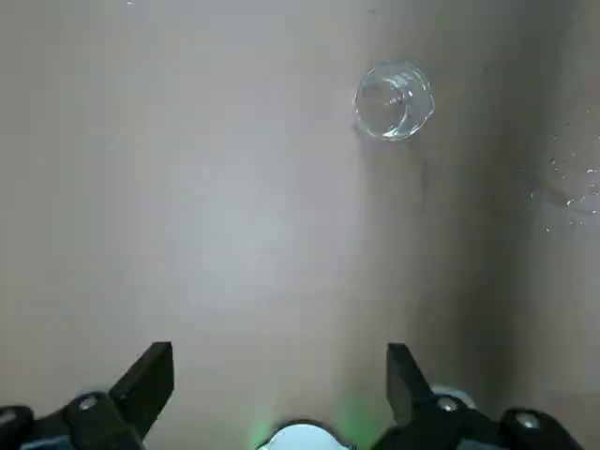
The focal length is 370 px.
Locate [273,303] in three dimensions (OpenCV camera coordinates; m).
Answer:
(-0.050, 0.129, 0.642)

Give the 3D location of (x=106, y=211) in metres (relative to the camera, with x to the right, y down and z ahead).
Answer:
(-0.330, -0.032, 0.611)

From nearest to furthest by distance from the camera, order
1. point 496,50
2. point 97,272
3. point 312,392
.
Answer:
point 496,50 → point 97,272 → point 312,392

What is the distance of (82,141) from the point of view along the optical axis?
1.914 ft

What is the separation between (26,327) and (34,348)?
0.044 meters

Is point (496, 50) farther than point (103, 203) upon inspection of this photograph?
No

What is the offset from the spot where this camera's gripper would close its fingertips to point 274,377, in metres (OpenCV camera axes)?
(-0.043, 0.226, 0.525)

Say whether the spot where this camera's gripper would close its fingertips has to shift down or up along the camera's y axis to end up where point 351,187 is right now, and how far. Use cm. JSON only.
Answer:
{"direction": "up", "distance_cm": 12.0}

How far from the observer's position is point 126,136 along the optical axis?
57.9cm

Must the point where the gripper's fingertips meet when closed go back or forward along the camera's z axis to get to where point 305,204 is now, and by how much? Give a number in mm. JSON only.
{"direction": "forward", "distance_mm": 440}

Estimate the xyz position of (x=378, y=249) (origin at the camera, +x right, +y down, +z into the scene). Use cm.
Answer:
(12.9, 3.3, 61.2)

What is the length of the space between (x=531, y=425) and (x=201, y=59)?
58.9cm

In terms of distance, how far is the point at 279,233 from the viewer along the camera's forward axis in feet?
2.000

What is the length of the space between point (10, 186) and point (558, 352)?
998 millimetres

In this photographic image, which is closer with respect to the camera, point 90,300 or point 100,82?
point 100,82

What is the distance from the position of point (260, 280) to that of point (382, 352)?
26.0cm

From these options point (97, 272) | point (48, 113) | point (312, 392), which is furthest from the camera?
point (312, 392)

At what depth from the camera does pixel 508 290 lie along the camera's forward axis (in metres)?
0.624

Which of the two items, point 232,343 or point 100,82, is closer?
point 100,82

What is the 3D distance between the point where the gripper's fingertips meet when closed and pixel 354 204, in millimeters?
458

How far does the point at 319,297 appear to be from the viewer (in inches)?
25.05

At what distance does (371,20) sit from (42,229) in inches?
25.06

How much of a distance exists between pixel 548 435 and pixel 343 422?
69.7cm

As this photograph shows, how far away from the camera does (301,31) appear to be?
1.748 feet

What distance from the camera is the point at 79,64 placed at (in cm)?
55.4

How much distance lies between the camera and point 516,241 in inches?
23.72

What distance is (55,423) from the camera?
9.5cm
